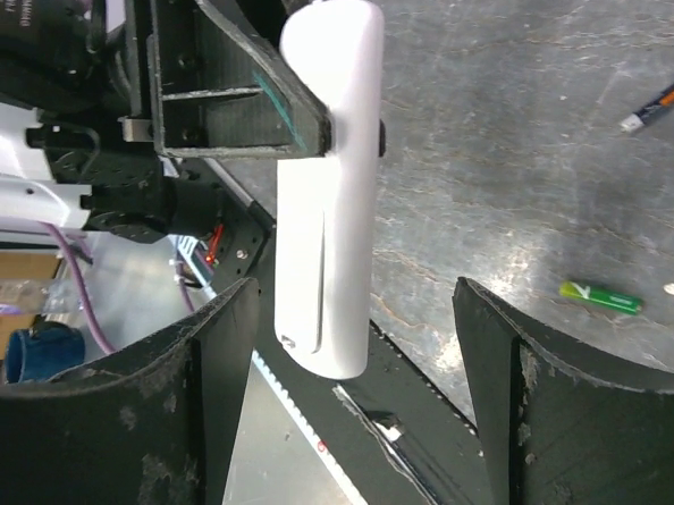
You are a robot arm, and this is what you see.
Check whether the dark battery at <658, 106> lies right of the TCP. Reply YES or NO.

YES

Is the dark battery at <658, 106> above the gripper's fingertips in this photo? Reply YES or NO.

YES

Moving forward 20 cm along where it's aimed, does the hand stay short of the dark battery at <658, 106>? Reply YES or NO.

NO

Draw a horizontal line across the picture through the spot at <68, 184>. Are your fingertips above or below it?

below

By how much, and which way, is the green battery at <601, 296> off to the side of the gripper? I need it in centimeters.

right: 14.5

